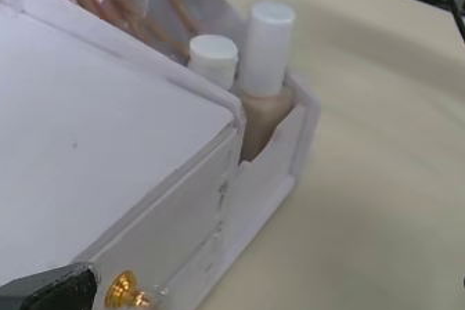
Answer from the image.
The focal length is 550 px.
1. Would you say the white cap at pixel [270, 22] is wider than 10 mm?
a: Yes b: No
a
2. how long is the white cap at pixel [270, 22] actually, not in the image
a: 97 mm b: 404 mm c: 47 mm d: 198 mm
c
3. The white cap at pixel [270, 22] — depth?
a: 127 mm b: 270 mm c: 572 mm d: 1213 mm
b
